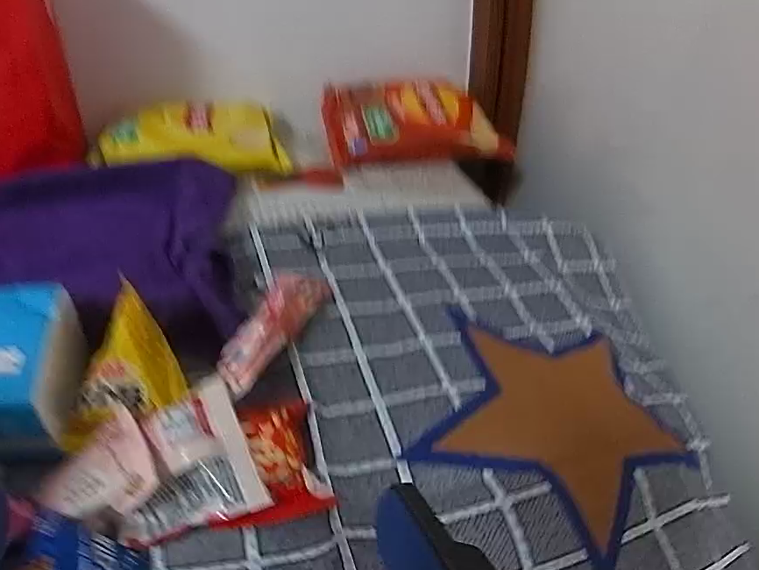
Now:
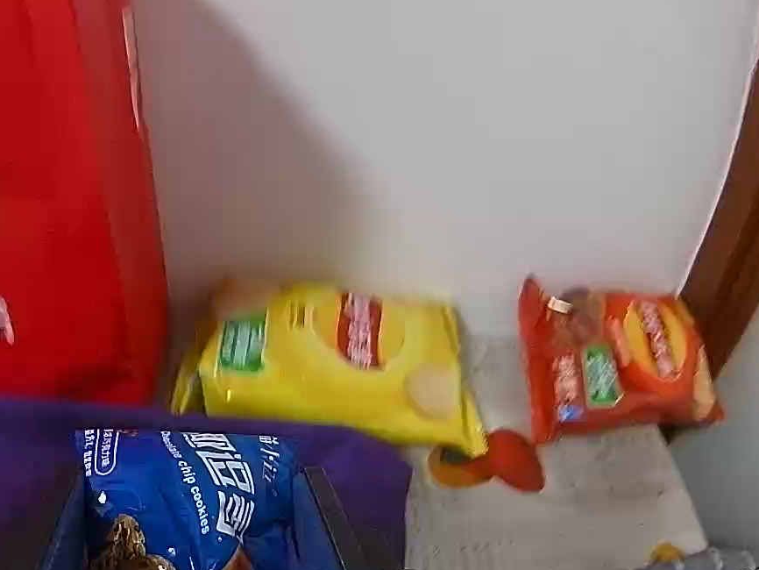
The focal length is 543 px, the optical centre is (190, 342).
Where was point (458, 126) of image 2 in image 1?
out of view
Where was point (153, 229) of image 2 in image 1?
[67, 81]
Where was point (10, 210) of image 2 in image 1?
out of view
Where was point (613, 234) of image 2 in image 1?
[383, 45]
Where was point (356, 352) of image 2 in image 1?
[196, 124]
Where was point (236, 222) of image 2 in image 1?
[118, 74]
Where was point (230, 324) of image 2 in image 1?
[118, 123]
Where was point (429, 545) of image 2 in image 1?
[252, 209]
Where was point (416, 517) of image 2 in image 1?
[243, 200]
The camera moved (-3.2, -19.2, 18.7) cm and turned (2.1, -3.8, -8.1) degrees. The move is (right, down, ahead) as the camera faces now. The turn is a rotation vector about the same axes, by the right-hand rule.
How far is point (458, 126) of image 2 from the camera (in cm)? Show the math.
In image 1: out of view, so can't triangulate
Depth by eye ≈ 28.7 cm
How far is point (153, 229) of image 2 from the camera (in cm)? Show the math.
In image 1: (67, 81)
Lens distortion: too large to triangulate
Depth by eye ≈ 33.1 cm
